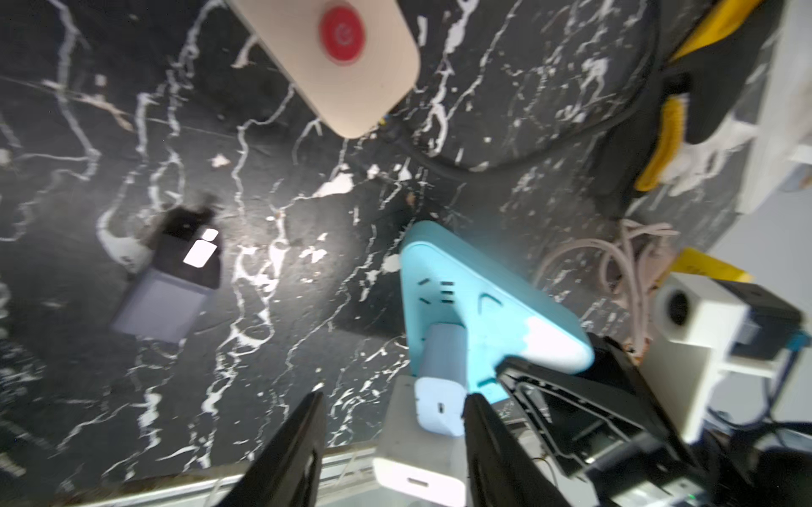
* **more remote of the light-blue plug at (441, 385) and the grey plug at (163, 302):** light-blue plug
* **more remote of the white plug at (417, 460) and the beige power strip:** white plug
